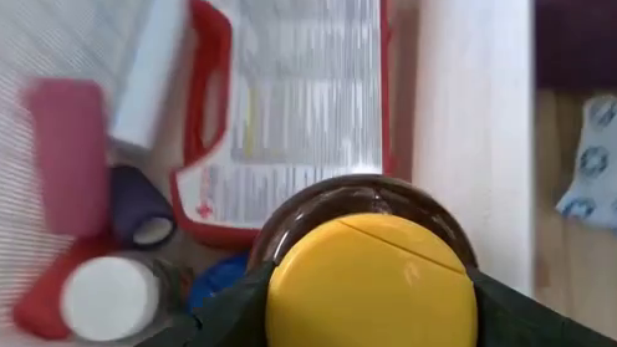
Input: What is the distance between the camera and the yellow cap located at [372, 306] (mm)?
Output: 89
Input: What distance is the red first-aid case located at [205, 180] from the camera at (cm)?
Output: 30
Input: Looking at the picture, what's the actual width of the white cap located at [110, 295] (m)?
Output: 0.06
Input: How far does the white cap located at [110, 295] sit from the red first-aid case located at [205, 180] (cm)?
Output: 10
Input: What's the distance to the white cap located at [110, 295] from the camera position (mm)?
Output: 253
